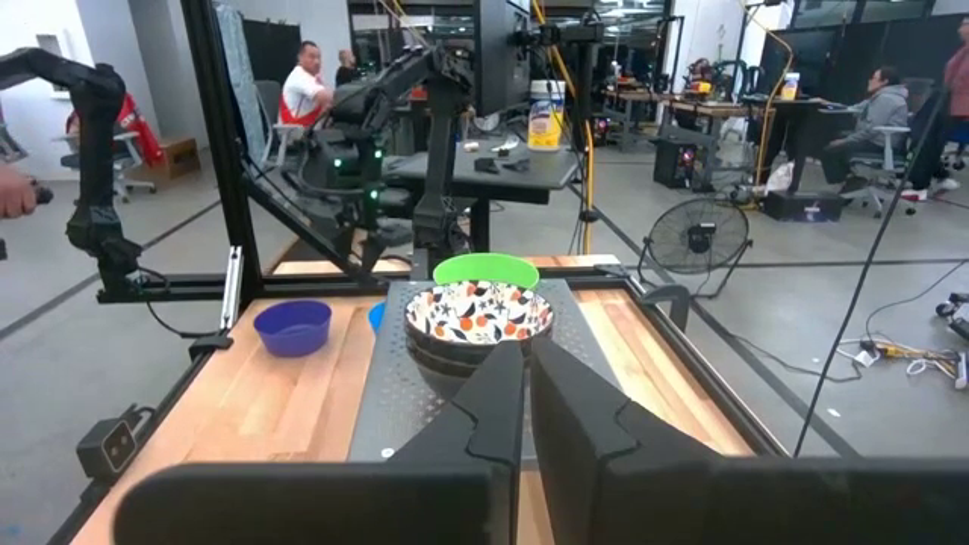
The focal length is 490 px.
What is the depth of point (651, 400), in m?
0.666
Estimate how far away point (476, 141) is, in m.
1.715
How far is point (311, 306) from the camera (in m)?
0.821
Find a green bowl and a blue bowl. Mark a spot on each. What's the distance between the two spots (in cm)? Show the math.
Green bowl: at (495, 267), depth ≈ 60.2 cm
Blue bowl: at (288, 345), depth ≈ 73.8 cm
Gap across the image ≈ 32.9 cm
Depth gap = 73.8 - 60.2 = 13.6 cm
Distance = sqrt(gap across the image^2 + depth gap^2) = sqrt(32.9^2 + 13.6^2) = 35.6 cm
